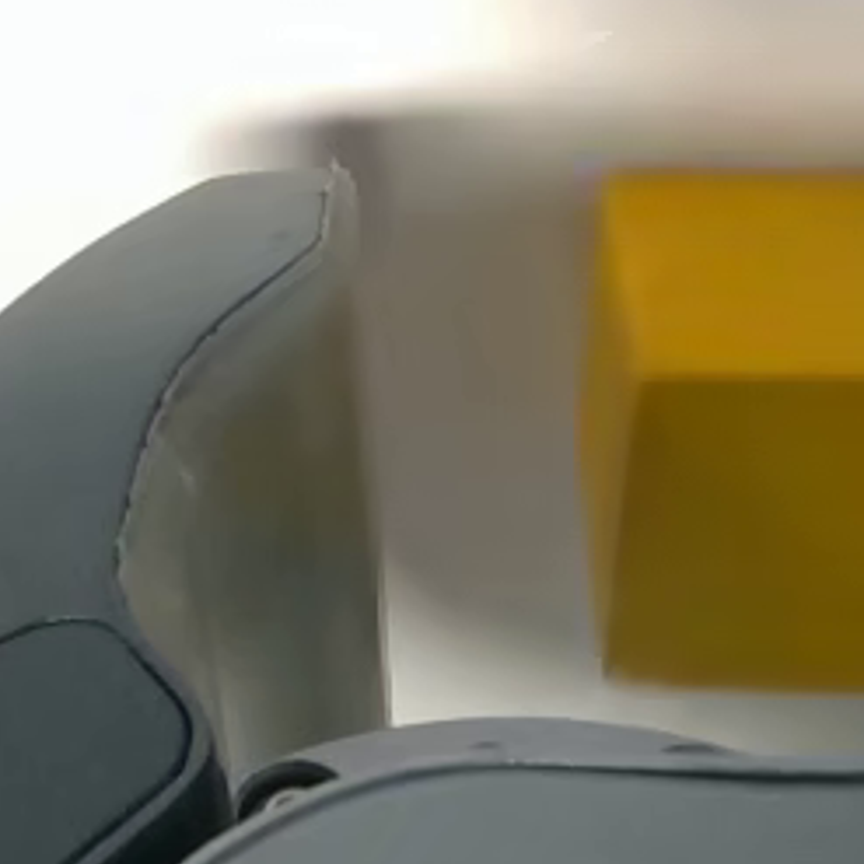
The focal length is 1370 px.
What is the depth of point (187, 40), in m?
0.15
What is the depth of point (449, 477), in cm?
18.0
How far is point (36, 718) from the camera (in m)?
0.07
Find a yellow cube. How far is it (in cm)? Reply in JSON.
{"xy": [834, 376], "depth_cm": 11.5}
